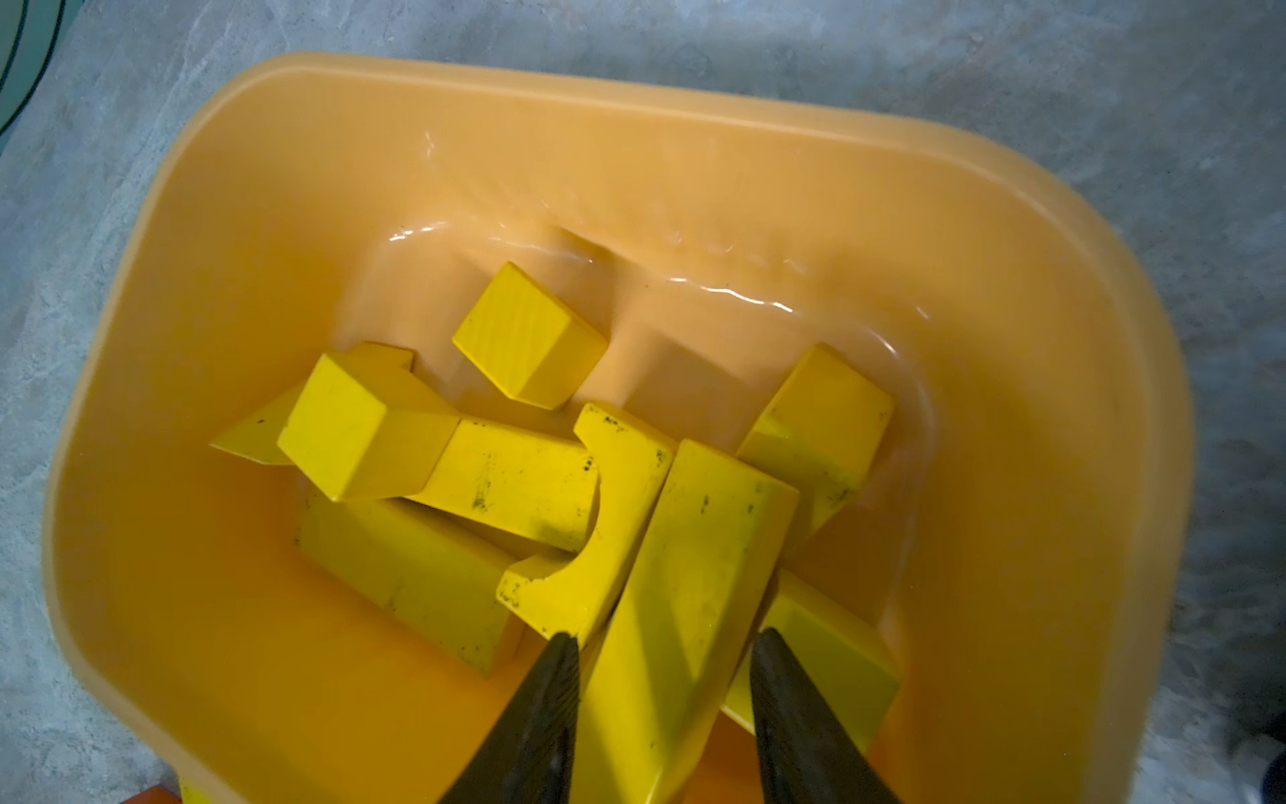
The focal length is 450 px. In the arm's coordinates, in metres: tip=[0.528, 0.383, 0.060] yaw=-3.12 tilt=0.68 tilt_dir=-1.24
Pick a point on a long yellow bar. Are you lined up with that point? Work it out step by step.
Long yellow bar: at (688, 591)
Spot straight below the gripper: (663, 639)
Gap right in the picture ≈ 0.005 m
Gap up in the picture ≈ 0.011 m
Picture right, in the arm's axes = (cos(yaw), sin(yaw)) = (cos(-3.12), sin(-3.12)) = (-1.000, -0.022)
Picture up, in the arm's axes = (-sin(yaw), cos(yaw)) = (0.022, -1.000)
Move = gap right × picture right + gap up × picture up = 0.005 × (-1.000, -0.022) + 0.011 × (0.022, -1.000) = (-0.005, -0.011) m
New position = tip + move = (0.528, 0.383) + (-0.005, -0.011) = (0.523, 0.372) m
Length of the move = √((-0.005)² + (-0.011)²) = 0.012 m
Lined up (within 0.02 m)? 0.012 < 0.02, so yes
